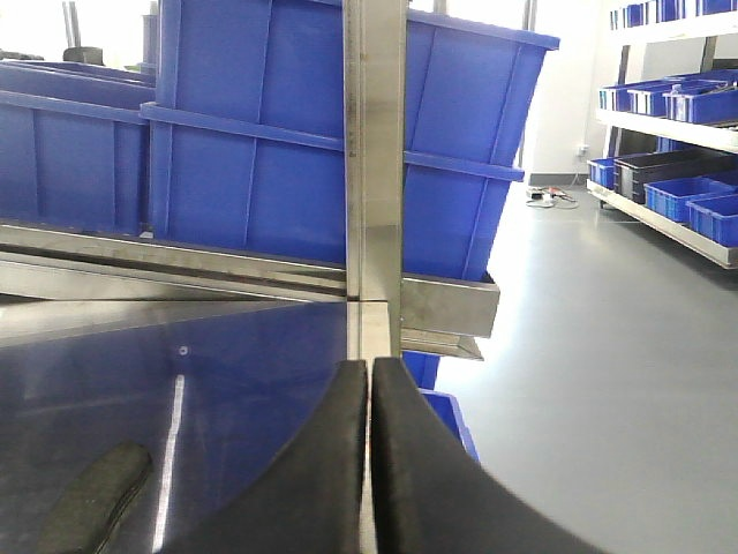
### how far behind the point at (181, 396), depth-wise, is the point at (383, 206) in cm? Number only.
15.6

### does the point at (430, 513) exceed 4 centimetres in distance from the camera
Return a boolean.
True

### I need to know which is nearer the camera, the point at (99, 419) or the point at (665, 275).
point at (99, 419)

